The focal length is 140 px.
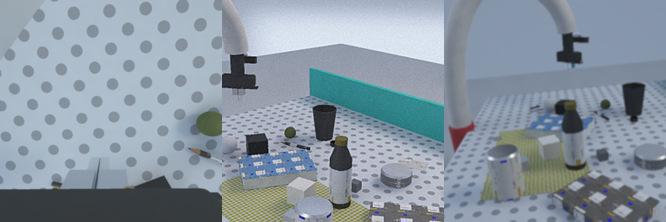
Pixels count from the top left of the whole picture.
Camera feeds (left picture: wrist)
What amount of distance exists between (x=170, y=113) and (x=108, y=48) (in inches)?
5.98

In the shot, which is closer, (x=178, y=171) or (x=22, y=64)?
(x=22, y=64)

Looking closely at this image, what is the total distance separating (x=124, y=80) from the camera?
23.3cm

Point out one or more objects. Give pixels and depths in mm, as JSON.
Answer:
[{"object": "pencil", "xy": [220, 160], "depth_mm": 241}, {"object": "ball", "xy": [211, 123], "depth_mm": 205}]

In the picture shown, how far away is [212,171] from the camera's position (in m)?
0.254

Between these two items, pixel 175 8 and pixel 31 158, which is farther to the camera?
pixel 31 158

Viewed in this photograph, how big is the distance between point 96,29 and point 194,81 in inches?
7.10

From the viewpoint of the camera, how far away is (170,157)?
0.252 meters

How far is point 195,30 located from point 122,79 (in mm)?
137

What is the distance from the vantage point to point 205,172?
10.04 inches

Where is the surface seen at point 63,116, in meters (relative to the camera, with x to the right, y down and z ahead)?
(-0.083, 0.010, 0.244)

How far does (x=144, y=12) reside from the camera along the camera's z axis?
218mm

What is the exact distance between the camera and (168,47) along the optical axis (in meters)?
0.225

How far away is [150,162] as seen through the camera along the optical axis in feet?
0.833

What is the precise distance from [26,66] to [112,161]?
223 mm

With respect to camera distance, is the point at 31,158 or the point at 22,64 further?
the point at 31,158

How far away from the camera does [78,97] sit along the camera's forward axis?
0.784 ft

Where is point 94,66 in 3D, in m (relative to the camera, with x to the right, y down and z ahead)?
(-0.028, -0.075, 0.231)
